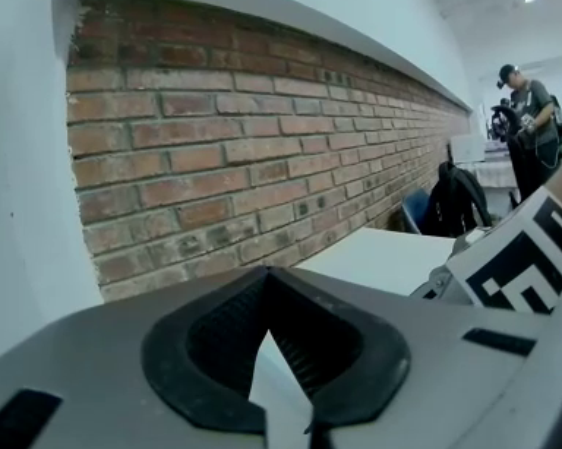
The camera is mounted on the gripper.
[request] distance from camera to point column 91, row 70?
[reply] 0.252 metres
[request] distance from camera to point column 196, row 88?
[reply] 0.386 metres
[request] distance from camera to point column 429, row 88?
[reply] 1.408 metres
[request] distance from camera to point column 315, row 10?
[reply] 0.383 metres
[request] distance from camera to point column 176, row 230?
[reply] 0.418 metres
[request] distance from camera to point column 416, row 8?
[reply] 0.939 metres
